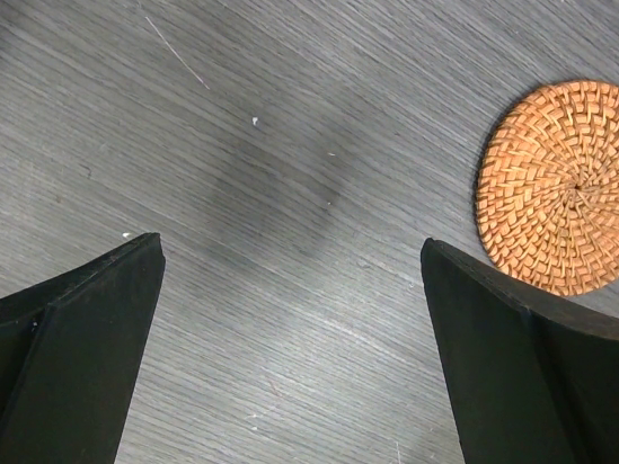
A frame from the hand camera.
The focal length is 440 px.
How far to the left or right of where the gripper is pointing is the wooden coaster at pixel column 566, row 194? [inches]
Answer:
Right: 5.2 inches.
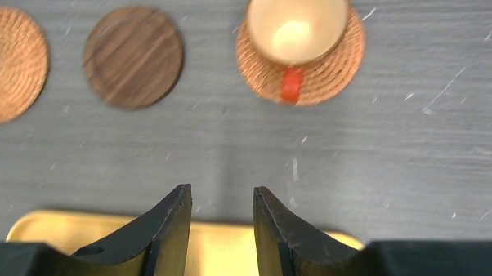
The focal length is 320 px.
How far to the left or right of where the gripper is pointing is the woven coaster at pixel column 7, row 46? [inches]
Answer:
Left: 7.7 inches.
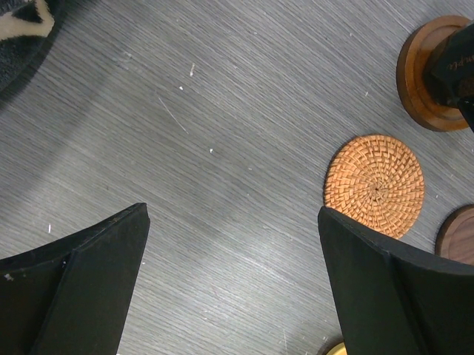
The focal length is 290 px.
How far to the left or right of where the gripper is pointing is the wooden coaster at pixel column 374, row 186? [inches]
Answer:
Right: 5.1 inches.
